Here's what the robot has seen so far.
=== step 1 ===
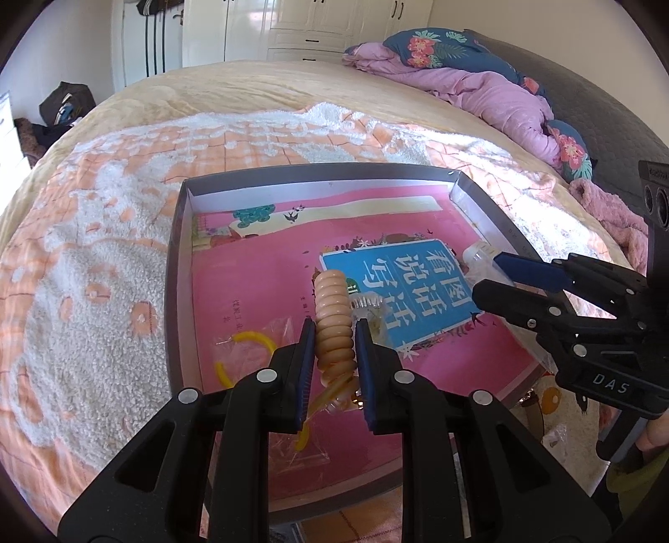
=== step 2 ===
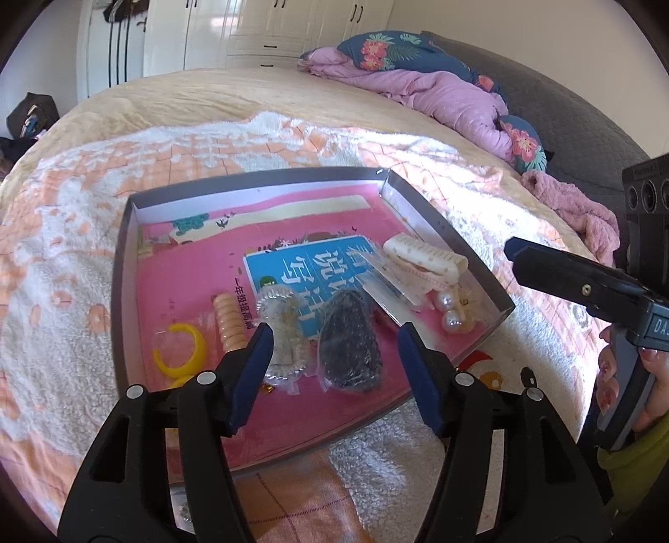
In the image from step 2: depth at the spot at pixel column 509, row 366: 19.3 cm
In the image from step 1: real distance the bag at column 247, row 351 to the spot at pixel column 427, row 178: 25.2 cm
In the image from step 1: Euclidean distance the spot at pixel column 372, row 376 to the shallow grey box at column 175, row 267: 12.6 cm
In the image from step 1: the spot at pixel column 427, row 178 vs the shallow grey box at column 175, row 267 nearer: The shallow grey box at column 175, row 267
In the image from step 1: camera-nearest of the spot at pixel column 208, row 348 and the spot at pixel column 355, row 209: The spot at pixel column 208, row 348
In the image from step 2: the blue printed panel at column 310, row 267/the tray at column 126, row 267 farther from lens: The blue printed panel
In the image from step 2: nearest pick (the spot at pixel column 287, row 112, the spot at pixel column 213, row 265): The spot at pixel column 213, row 265
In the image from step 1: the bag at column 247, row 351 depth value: 13.1 cm
